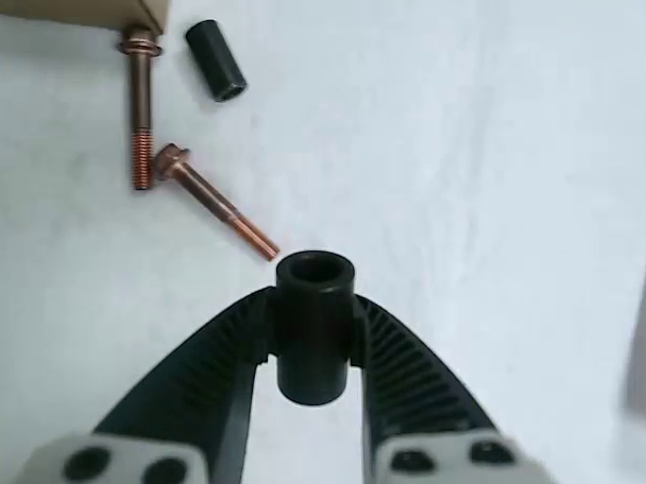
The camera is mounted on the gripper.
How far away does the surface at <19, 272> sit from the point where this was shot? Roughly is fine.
24 cm.

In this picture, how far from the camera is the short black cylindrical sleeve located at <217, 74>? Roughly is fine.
22 cm.

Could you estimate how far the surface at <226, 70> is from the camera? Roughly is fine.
22 cm.

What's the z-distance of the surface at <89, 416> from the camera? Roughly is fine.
24 cm.

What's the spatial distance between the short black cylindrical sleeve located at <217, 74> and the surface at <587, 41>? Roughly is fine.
19 cm.

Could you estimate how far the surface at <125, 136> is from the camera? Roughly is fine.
24 cm.

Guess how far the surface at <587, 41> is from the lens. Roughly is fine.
24 cm.

